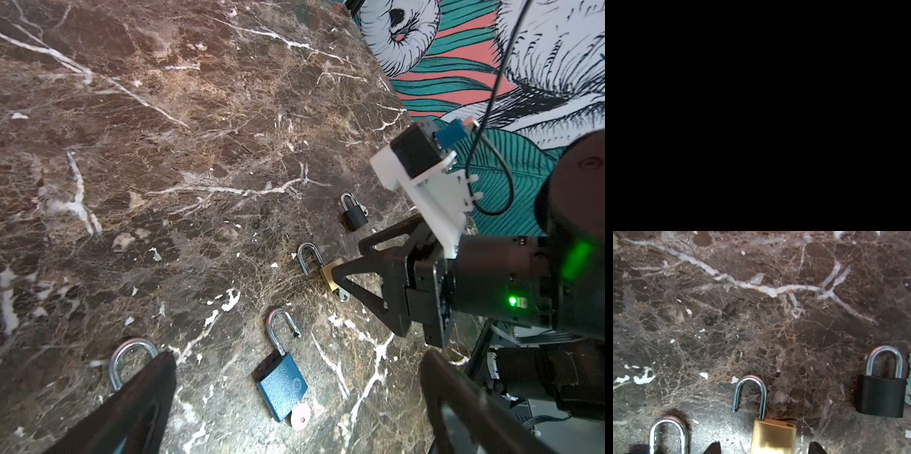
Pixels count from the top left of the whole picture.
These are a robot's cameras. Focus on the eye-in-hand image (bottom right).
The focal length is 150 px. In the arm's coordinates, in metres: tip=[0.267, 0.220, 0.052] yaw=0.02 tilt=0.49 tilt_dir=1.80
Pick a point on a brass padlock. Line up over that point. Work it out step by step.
Brass padlock: pixel (773, 440)
Spot straight below the gripper: (765, 429)
Gap right in the image: about 0.006 m
Gap up in the image: about -0.008 m
Image right, in the arm's axes = (cos(yaw), sin(yaw)) = (cos(0.02), sin(0.02)) = (1.000, 0.020)
Image up, in the arm's axes = (-sin(yaw), cos(yaw)) = (-0.020, 1.000)
Move = gap right * image right + gap up * image up = 0.006 * (1.000, 0.020) + (-0.008) * (-0.020, 1.000) = (0.006, -0.008) m
Goal = tip + move = (0.267, 0.220) + (0.006, -0.008) = (0.273, 0.212) m
Distance to move = sqrt(0.006^2 + (-0.008)^2) = 0.010 m
Lined up to begin with (within 0.02 m)? 0.010 < 0.02, so yes
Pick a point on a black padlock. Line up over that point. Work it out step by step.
Black padlock: pixel (882, 396)
Spot straight below the gripper: (765, 429)
Gap right in the image: about 0.089 m
Gap up in the image: about 0.027 m
Image right, in the arm's axes = (cos(yaw), sin(yaw)) = (cos(0.02), sin(0.02)) = (1.000, 0.020)
Image up, in the arm's axes = (-sin(yaw), cos(yaw)) = (-0.020, 1.000)
Move = gap right * image right + gap up * image up = 0.089 * (1.000, 0.020) + 0.027 * (-0.020, 1.000) = (0.088, 0.029) m
Goal = tip + move = (0.267, 0.220) + (0.088, 0.029) = (0.355, 0.249) m
Distance to move = sqrt(0.088^2 + 0.029^2) = 0.093 m
Lined up to begin with (within 0.02 m)? 0.093 >= 0.02, so no
